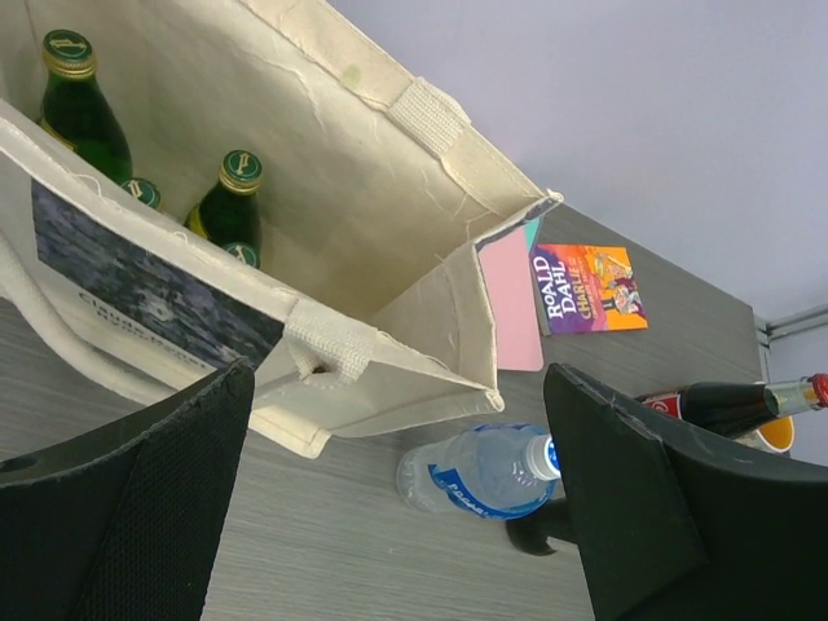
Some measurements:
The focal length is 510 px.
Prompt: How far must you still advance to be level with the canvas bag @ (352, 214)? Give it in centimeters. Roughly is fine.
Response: 21 cm

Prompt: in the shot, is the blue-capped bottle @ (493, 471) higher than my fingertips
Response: no

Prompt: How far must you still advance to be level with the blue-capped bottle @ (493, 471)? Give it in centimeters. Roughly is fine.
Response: 7 cm

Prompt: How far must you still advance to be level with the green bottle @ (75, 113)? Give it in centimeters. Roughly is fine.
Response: 25 cm

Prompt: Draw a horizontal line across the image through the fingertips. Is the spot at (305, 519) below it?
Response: yes

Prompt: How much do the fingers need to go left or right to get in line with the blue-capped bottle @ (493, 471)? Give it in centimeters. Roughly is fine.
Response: right by 6 cm

